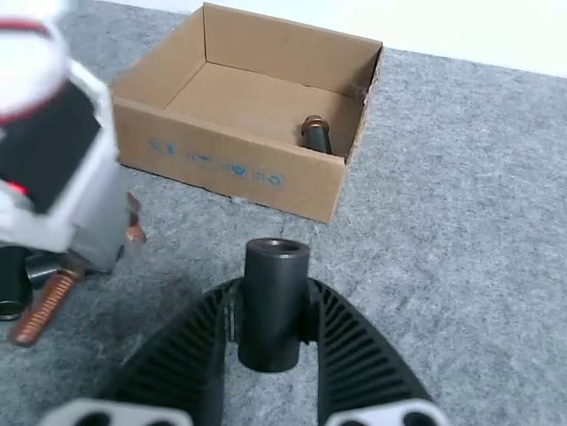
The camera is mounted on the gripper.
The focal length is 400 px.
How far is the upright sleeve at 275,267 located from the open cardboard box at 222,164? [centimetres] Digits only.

14.3

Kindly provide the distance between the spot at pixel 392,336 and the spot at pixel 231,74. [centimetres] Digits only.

25.6

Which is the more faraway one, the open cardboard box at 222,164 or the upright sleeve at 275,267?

open cardboard box

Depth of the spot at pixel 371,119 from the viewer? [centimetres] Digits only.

32.8

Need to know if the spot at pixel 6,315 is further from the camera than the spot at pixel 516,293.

no

